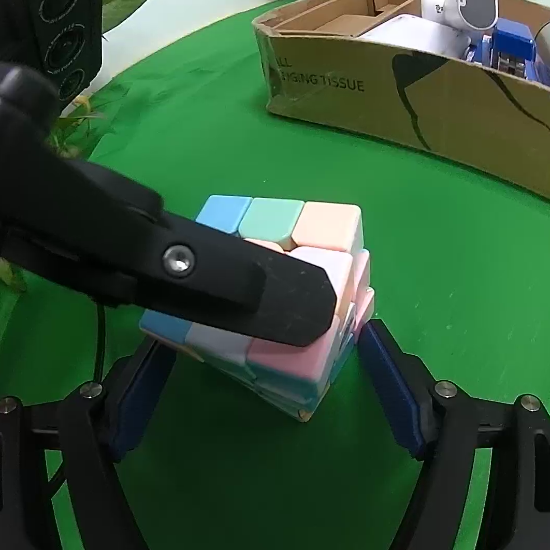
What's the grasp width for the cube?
2.2 centimeters wide.

